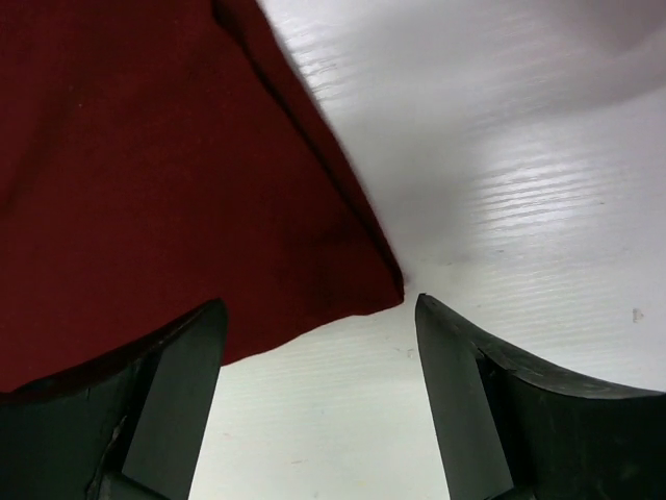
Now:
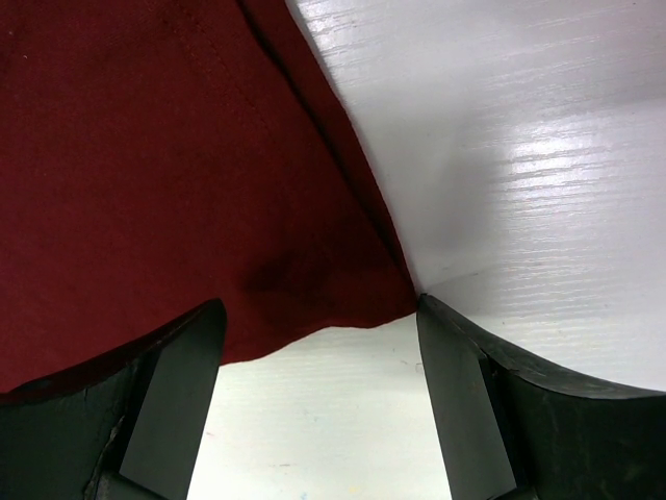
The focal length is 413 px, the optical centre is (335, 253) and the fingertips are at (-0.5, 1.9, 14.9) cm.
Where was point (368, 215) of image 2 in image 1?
[358, 218]
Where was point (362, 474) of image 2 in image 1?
[368, 468]
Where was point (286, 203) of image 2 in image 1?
[288, 212]
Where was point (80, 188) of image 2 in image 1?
[118, 210]
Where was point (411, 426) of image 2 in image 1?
[408, 415]
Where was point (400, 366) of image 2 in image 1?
[393, 353]
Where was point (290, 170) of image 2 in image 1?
[291, 183]
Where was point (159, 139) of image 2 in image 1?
[184, 164]
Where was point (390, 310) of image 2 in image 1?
[381, 301]
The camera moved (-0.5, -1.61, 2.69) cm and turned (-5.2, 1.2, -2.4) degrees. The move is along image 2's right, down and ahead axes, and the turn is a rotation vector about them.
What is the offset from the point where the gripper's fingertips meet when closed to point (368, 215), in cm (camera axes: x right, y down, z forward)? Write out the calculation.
Same point in image 1: (358, 218)
Lens distortion: small
With the camera's turn undone = (358, 218) rotated by (5.2, -1.2, 2.4) degrees = (352, 181)
Parallax in y = 181 - 215 = -34 px
Pixels from centre = 181 - 253 = -72 px
Depth = (focal length * move down - pixels from centre * move ahead) / parallax = (413 * (-1.61) - (-72) * 2.69) / (-34) = (-664.93 - (-193.68)) / (-34) = -471.25 / (-34) = 13.9 cm
Right of the camera = (x - centre x) * depth / focal length = (368 - 335) * 13.9 / 413 = 1.1 cm
Down from the camera = (y - centre y) * depth / focal length = (215 - 253) * 13.9 / 413 = -1.3 cm
Offset = (right, down, depth) - fingertips = (1.1, -1.3, 13.9) - (-0.5, 1.9, 14.9) = (1.6, -3.2, -1.0) cm
Would closing now pinch that exact spot? no
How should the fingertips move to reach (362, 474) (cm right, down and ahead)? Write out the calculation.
Same point in image 1: (368, 468)
Lens distortion: small
With the camera's turn undone = (368, 468) rotated by (5.2, -1.2, 2.4) degrees = (350, 423)
Parallax in y = 423 - 474 = -51 px
Pixels from centre = 423 - 253 = 170 px
Depth = (focal length * move down - pixels from centre * move ahead) / parallax = (413 * (-1.61) - 170 * 2.69) / (-51) = (-664.93 - 457.3) / (-51) = -1122.23 / (-51) = 22.0 cm
Right of the camera = (x - centre x) * depth / focal length = (362 - 335) * 22.0 / 413 = 1.4 cm
Down from the camera = (y - centre y) * depth / focal length = (474 - 253) * 22.0 / 413 = 11.8 cm
Offset = (right, down, depth) - fingertips = (1.4, 11.8, 22.0) - (-0.5, 1.9, 14.9) = (1.9, 9.9, 7.1) cm
Would closing now pinch that exact spot? no
